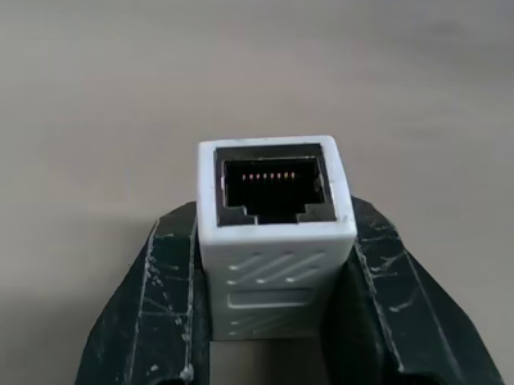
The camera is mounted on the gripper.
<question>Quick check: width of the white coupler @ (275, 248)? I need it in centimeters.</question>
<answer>I'd say 2.1 centimeters.</answer>
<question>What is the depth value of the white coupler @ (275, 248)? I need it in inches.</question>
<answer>The depth is 2.7 inches.</answer>
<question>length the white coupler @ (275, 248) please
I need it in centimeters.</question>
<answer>I'd guess 3.4 centimeters.</answer>
